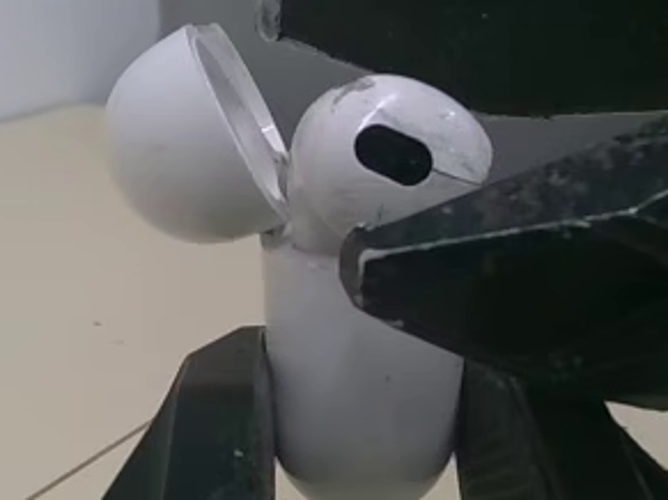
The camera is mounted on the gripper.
Query: Taking depth into account, what's the distance between the white earbud near (386, 154) and the point at (513, 411) in cm? Digits only.
Result: 2.3
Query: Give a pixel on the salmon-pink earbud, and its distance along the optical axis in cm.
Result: not visible
